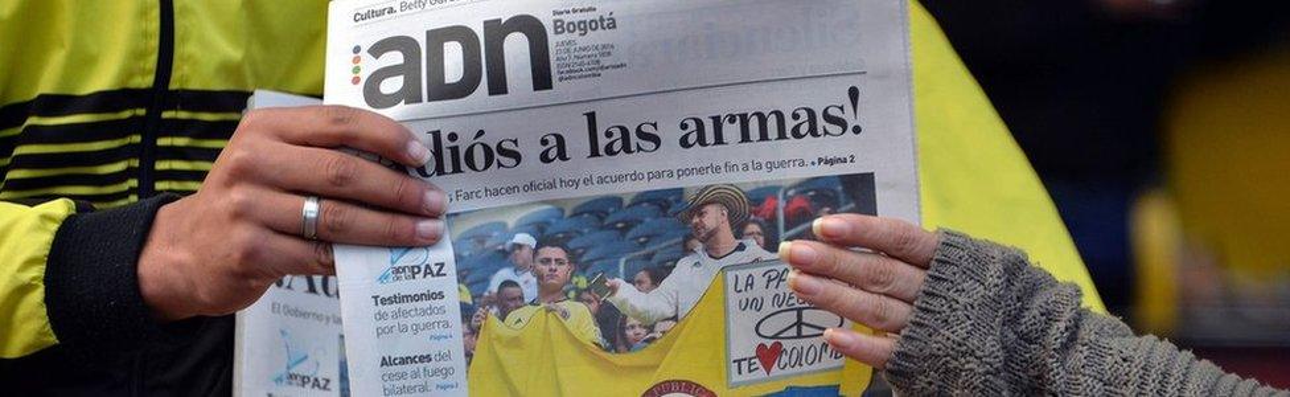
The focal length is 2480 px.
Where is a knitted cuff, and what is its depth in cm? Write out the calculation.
Location: (105, 282)
Edge pixels: (101, 212), (110, 355)
Apparent span = sqrt((110 - 101)^2 + (355 - 212)^2) = 143 px
Real span: about 7.0 cm
Distance from the camera = focal length * real span / apparent span = 2480 * 7.0 / 143 = 121.4 cm
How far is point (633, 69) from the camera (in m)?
1.209
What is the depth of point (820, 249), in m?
1.195
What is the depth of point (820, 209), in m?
1.222
